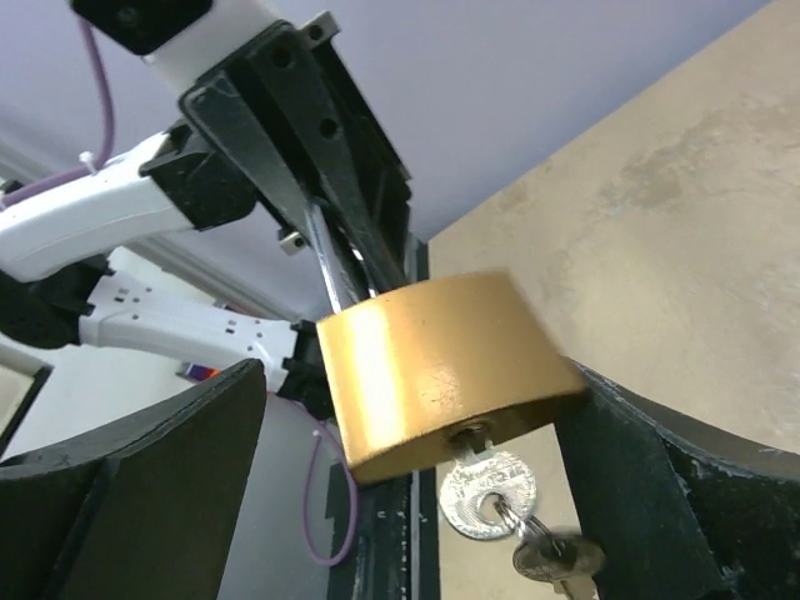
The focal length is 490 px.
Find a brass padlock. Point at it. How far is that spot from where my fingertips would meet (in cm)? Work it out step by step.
Where the fingertips would meet: at (405, 366), depth ~ 14.9 cm
Brass padlock: at (438, 359), depth ~ 11.5 cm
Forward = object depth - fingertip depth = 11.5 - 14.9 = -3.4 cm
Right of the fingertips ~ 0.8 cm
Down from the fingertips ~ -0.6 cm
Straight-line distance = sqrt(forward**2 + right**2 + down**2) = sqrt((-3.4)**2 + 0.8**2 + (-0.6)**2) = 3.5 cm
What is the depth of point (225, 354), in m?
0.49
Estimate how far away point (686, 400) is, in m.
0.36
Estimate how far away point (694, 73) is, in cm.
52.7
